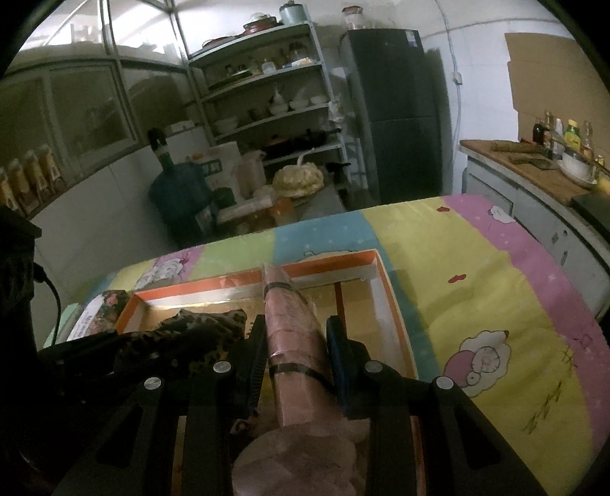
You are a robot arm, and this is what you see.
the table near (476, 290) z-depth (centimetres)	16.6
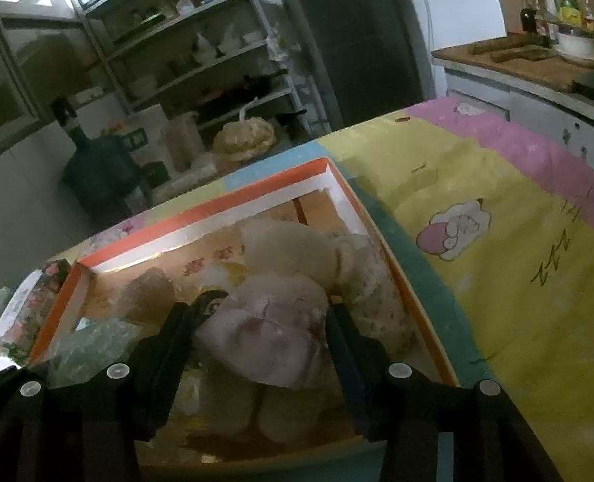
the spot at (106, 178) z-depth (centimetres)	88.5
